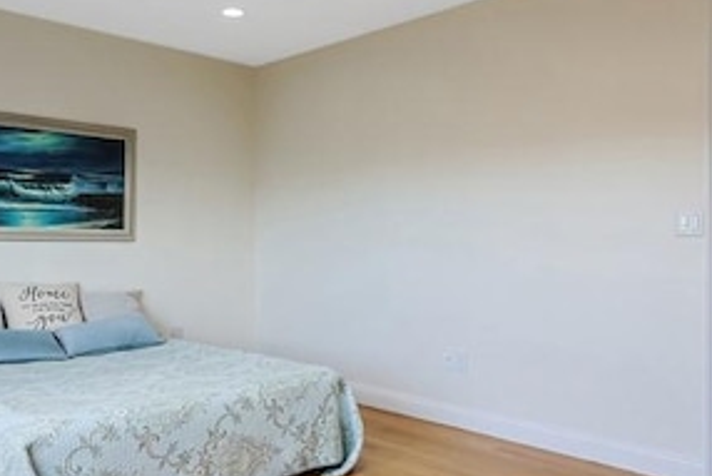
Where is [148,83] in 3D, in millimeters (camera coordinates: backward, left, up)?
(-4699, 1451, 1067)

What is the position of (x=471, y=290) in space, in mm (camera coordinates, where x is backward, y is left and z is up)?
(-3929, -668, -309)

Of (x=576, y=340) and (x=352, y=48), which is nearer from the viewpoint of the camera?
(x=576, y=340)

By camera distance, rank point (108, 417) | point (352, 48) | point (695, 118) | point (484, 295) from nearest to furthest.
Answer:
point (108, 417), point (695, 118), point (484, 295), point (352, 48)

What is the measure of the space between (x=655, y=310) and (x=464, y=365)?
3.85ft

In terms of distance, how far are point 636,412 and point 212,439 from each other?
78.0 inches

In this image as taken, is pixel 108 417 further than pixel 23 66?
No

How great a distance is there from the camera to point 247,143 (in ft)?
17.4

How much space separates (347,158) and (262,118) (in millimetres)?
1003

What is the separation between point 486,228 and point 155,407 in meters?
2.09

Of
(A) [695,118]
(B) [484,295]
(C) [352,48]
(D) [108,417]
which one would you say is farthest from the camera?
(C) [352,48]

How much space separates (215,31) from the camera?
4.41 metres

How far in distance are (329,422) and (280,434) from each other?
290 millimetres

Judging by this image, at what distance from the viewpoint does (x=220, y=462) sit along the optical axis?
2.79m

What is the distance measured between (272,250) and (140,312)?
3.96 feet

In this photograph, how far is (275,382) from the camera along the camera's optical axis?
305 centimetres

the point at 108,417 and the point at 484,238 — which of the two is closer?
the point at 108,417

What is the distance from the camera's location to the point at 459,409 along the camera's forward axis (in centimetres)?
396

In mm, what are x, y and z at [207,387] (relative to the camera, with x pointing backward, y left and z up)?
(-2918, 650, -656)

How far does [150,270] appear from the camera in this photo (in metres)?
4.69

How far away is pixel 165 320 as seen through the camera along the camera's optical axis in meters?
4.76

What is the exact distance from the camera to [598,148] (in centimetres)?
339

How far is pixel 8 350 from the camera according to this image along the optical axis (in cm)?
340
